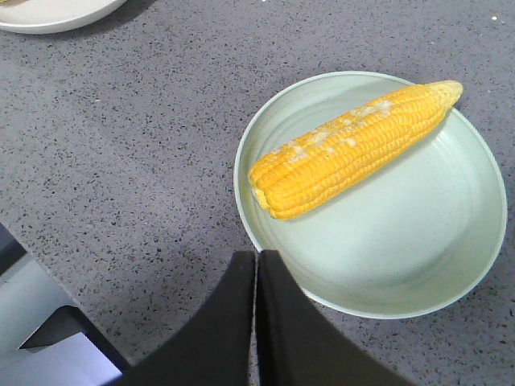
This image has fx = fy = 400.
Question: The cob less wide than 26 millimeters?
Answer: No.

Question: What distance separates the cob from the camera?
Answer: Looks like 271 millimeters.

